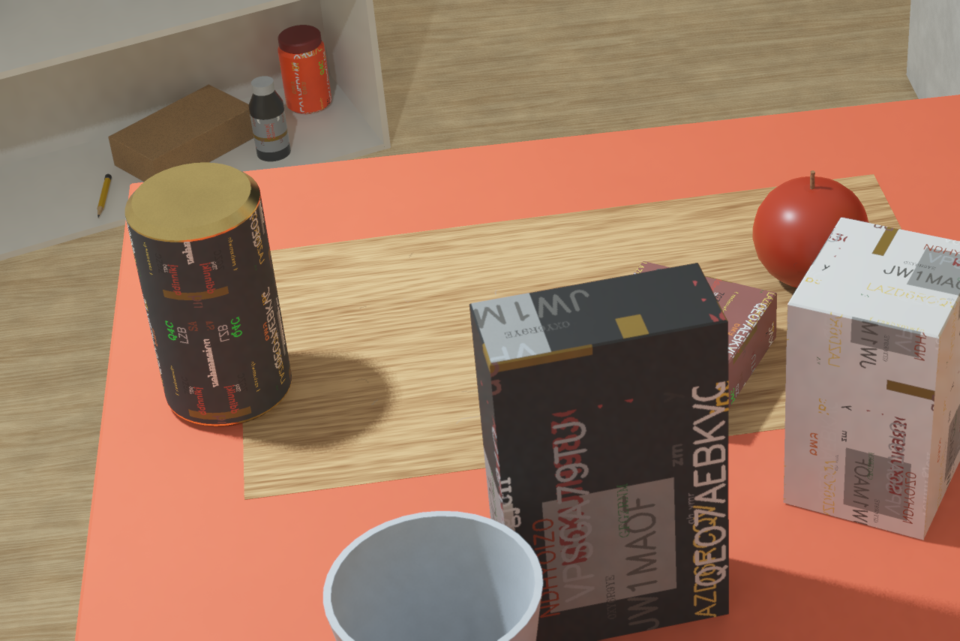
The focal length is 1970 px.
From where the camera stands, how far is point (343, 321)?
3.494ft

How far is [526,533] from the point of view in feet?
2.68

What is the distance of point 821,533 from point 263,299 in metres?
0.29

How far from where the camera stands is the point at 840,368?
86.0cm

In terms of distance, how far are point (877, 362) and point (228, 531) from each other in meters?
0.32

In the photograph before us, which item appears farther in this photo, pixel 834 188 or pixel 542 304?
pixel 834 188

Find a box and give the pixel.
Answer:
[611,446]

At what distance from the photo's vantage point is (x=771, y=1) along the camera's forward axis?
2967 millimetres

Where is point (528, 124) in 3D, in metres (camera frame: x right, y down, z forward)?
(0.067, -0.272, 2.735)

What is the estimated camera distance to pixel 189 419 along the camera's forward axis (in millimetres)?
999

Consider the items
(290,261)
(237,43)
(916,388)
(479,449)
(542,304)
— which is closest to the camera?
(542,304)

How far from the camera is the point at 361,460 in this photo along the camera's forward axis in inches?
38.25

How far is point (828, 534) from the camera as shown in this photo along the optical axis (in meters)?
0.91

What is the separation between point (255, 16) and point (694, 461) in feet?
6.76

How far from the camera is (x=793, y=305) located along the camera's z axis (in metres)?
0.85

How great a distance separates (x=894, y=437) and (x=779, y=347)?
15.7 centimetres

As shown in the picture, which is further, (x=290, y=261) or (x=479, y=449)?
(x=290, y=261)

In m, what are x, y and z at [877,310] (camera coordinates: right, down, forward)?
(0.170, -0.004, 0.844)
